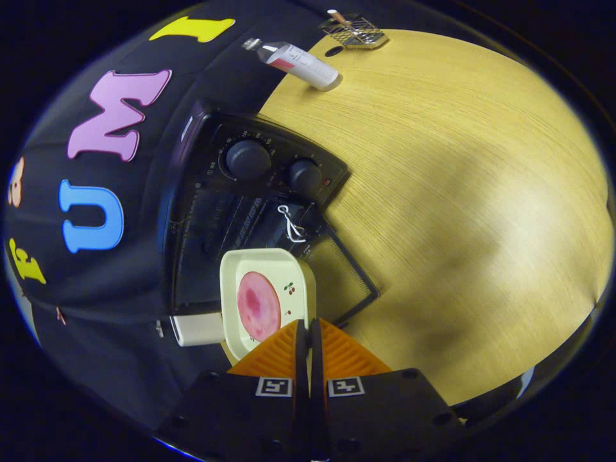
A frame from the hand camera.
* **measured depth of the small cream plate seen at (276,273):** 7 inches
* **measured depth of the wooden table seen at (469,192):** 6 inches
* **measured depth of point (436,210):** 7 inches
